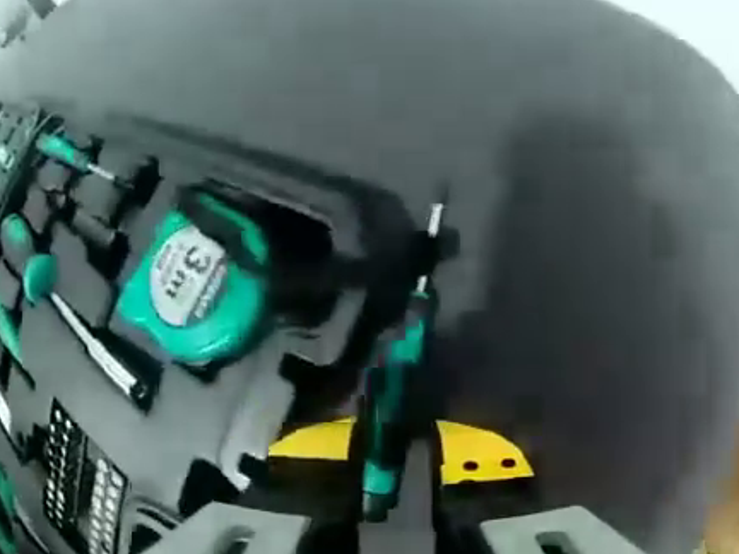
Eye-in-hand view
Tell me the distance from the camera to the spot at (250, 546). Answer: 50 mm
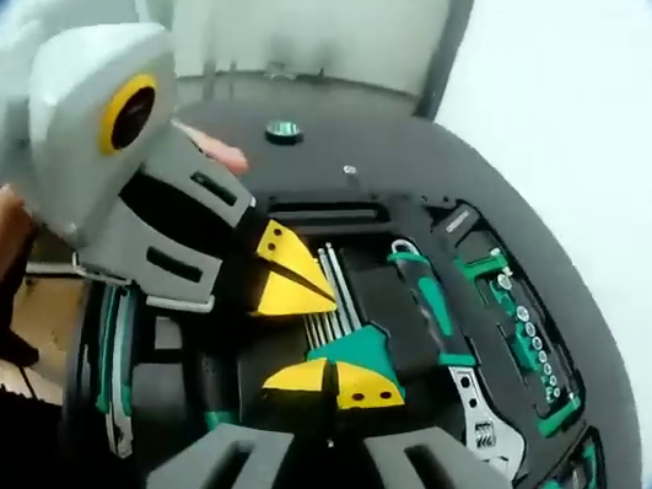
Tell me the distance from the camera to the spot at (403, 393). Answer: 122 mm
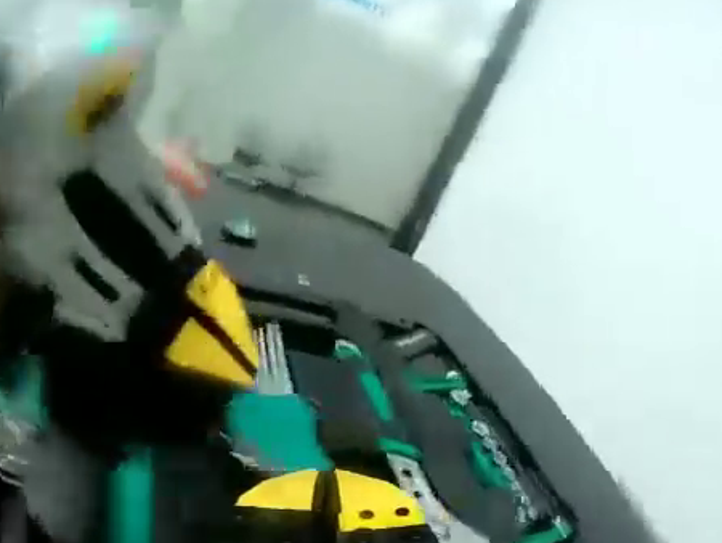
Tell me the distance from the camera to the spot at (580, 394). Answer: 437 mm
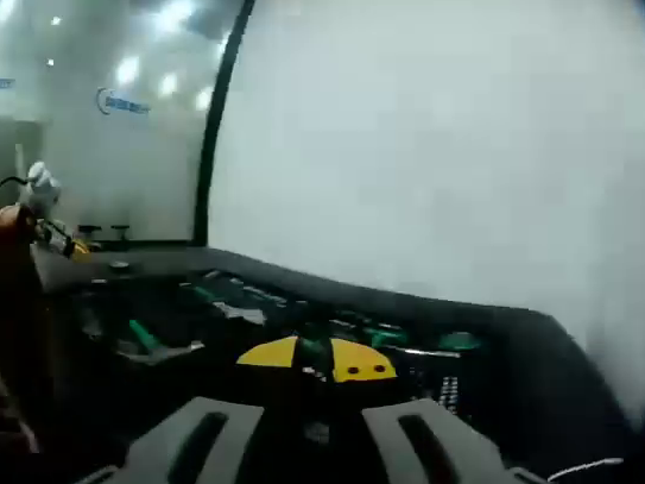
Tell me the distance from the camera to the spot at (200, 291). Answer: 398 mm
